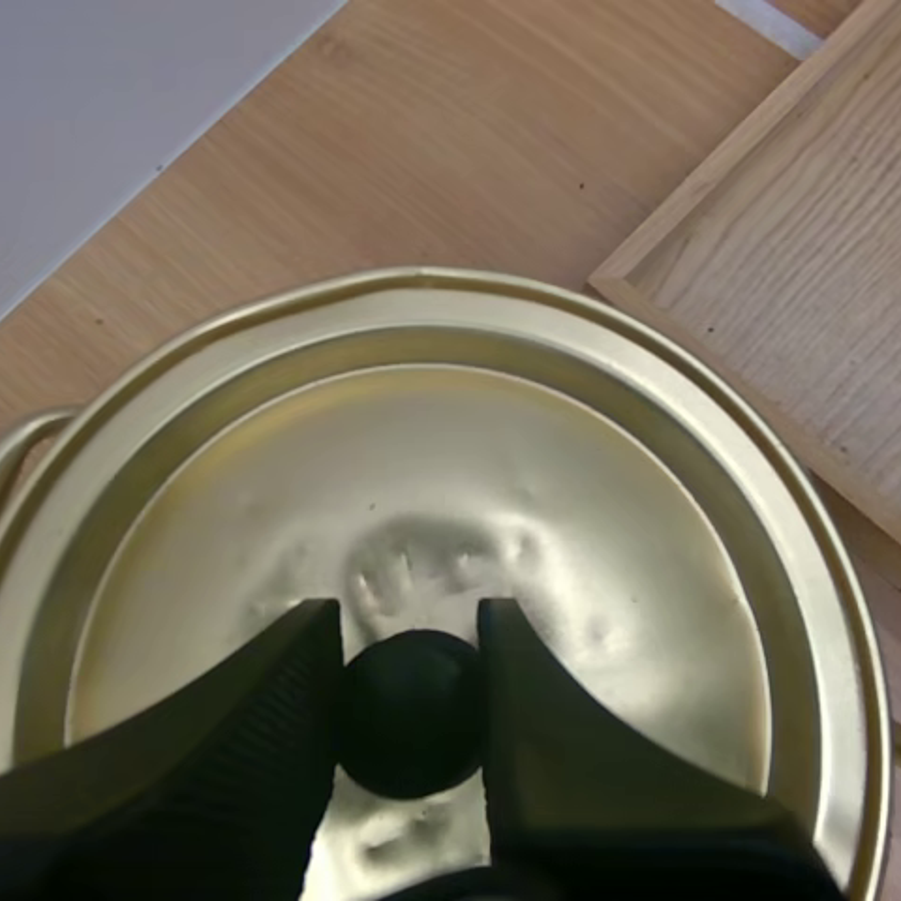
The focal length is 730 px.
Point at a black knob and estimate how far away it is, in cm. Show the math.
Location: (415, 716)
Edge pixels: (411, 631), (411, 798)
Size in the image = 798 - 631 = 167 px
Actual size ≈ 2.6 cm
Depth = focal length × actual size / size in the image = 730 × 2.6 / 167 = 11.4 cm
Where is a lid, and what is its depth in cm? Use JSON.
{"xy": [438, 468], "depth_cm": 14.9}
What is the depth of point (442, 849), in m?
0.129
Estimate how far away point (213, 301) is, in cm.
24.9
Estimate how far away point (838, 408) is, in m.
0.221
